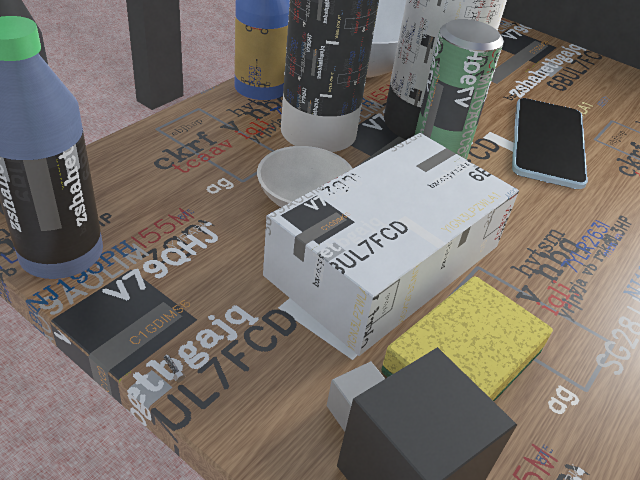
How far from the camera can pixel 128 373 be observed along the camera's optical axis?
1.340 feet

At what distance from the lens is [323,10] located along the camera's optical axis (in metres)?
0.518

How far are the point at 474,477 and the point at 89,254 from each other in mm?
302

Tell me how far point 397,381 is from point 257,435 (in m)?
0.102

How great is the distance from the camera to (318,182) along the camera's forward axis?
56.9 cm

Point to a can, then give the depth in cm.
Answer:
[459,83], 53.2 cm

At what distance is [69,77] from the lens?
2.422 metres

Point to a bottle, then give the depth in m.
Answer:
(43, 161), 0.394 m

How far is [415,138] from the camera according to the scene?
533mm

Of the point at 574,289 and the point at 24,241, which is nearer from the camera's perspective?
the point at 24,241

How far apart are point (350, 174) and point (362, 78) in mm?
134

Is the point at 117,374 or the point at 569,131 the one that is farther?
the point at 569,131

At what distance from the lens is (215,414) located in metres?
0.393

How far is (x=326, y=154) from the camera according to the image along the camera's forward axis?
0.568 meters

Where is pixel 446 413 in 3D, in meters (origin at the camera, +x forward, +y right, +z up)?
(0.327, 0.065, -0.089)

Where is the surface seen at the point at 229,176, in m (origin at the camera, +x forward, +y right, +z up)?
(0.569, -0.081, 0.057)

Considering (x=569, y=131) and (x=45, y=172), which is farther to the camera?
(x=569, y=131)

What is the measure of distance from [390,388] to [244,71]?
421 mm

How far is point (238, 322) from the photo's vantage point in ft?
1.470
